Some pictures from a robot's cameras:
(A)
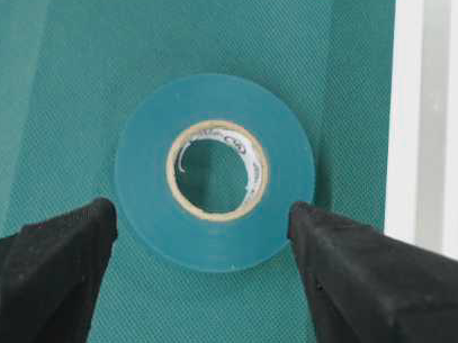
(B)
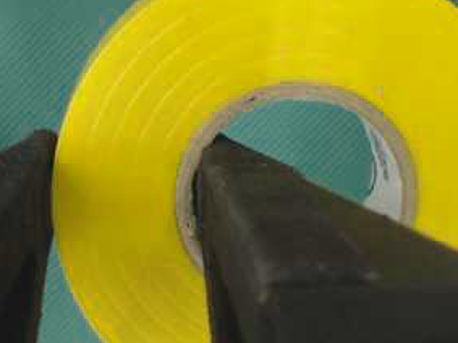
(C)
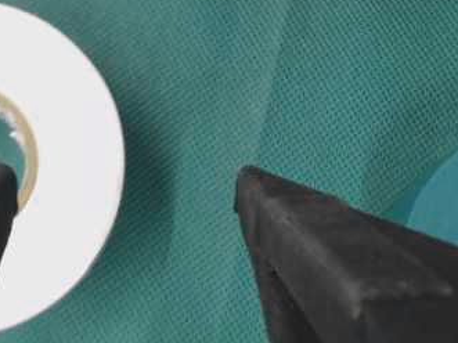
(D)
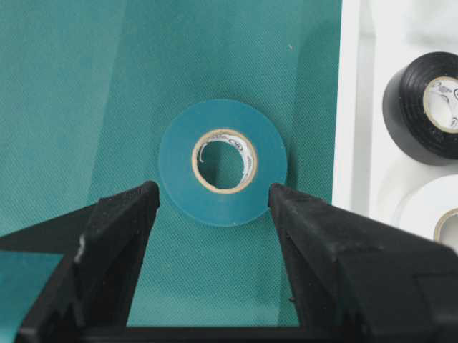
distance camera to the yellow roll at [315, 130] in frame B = 244mm.
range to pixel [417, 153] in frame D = 289mm.
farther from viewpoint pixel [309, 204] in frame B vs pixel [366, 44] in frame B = Pixel [366, 44] in frame B.
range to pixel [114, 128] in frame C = 192mm.
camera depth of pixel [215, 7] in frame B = 140mm.
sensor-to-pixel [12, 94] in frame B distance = 236mm.
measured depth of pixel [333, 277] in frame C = 104mm.
